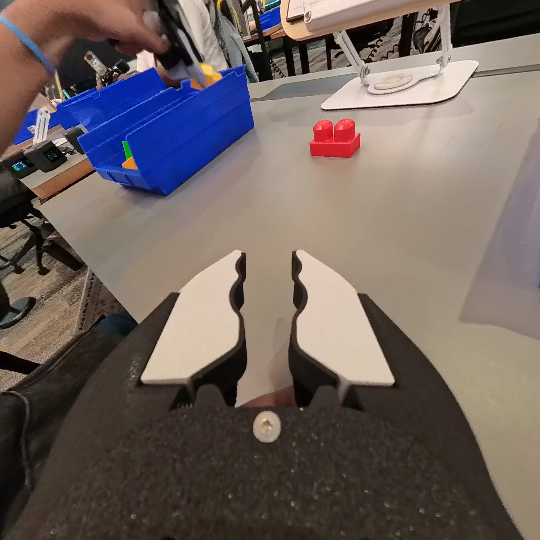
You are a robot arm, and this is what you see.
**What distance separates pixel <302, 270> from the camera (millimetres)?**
around 108 mm

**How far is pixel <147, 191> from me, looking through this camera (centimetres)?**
around 43.6 cm

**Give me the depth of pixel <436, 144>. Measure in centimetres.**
around 27.5 cm

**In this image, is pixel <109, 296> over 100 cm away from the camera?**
no

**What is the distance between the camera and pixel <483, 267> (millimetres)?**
around 166 mm

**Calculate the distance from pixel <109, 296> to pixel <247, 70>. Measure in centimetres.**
around 136.6 cm

